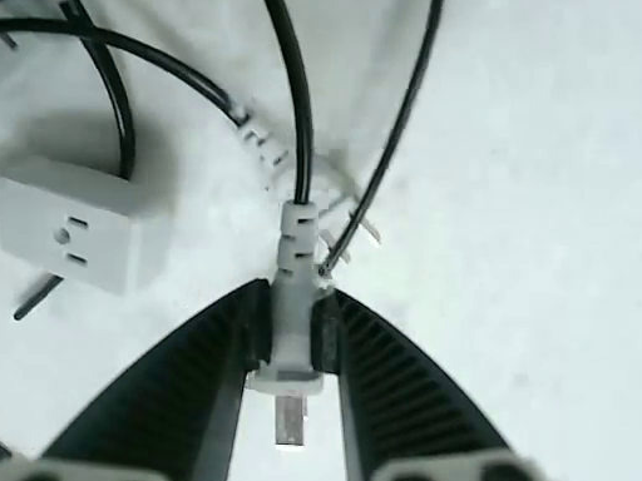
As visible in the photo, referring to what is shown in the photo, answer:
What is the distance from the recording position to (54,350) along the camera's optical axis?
21.4cm

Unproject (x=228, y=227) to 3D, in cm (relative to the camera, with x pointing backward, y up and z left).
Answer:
(-18.2, 0.4, 3.0)

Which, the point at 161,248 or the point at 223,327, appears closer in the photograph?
the point at 223,327

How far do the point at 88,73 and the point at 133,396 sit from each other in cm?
10.6

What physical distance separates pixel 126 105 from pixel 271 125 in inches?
1.63

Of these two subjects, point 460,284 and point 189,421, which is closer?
point 189,421

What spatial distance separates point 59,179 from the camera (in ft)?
0.527

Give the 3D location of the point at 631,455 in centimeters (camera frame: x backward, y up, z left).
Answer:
(-21.8, -8.2, -11.8)

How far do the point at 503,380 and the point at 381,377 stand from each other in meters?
0.118

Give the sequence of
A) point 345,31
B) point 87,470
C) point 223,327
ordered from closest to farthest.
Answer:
point 87,470, point 223,327, point 345,31

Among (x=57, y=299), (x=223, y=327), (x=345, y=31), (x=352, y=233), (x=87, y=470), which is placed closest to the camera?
(x=87, y=470)

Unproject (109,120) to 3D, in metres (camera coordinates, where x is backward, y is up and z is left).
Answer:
(-0.167, 0.036, 0.063)

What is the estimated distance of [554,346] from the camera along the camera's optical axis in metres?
0.196

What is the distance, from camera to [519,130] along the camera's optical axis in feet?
0.523

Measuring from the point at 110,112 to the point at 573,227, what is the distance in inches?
5.62

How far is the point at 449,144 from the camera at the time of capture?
163 millimetres

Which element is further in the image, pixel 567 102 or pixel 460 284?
pixel 460 284

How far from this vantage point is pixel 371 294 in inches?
7.53

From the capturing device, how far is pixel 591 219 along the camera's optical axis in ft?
0.561

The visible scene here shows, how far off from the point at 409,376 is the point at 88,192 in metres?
0.105

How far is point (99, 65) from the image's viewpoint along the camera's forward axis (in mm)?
154

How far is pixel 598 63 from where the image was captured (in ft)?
0.487

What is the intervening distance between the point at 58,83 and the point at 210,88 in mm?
46
